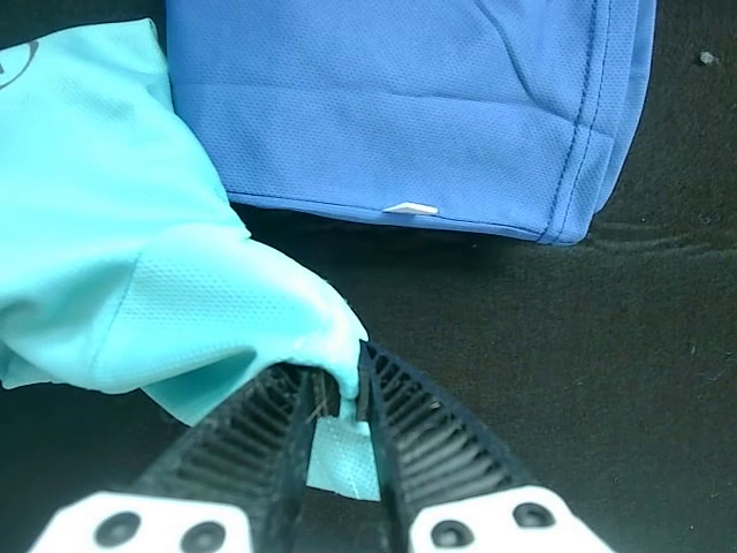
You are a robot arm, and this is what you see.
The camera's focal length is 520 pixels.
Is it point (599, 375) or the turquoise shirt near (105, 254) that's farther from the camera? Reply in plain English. Of the pair point (599, 375) and the turquoise shirt near (105, 254), the one farther out is point (599, 375).
